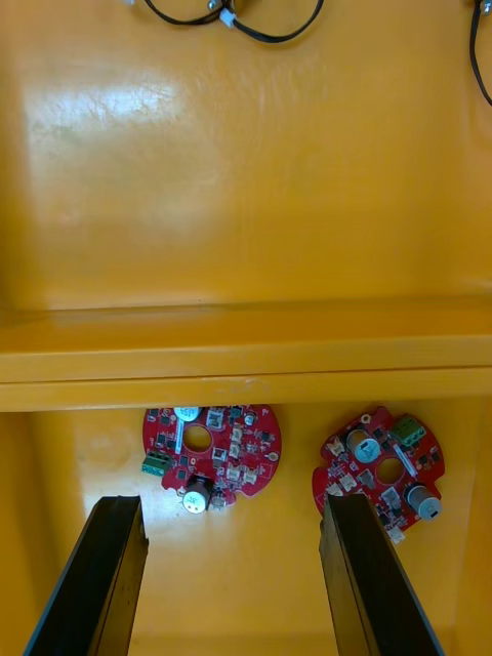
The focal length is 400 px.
depth of point [267, 296] -> 24 cm.
Tell me the distance between the camera and point [319, 408]. -> 26 cm.
Is distance camera to point [15, 241] smaller than 10 cm? Return a boolean. -> False
From this vantage point, how far off is point [199, 344]? -> 19 cm.
distance from camera to point [38, 536]? -> 27 cm.
Find which of point [265, 537] and point [70, 188] lies farther from the camera. -> Point [265, 537].
distance point [15, 241] and point [70, 188] -> 5 cm.
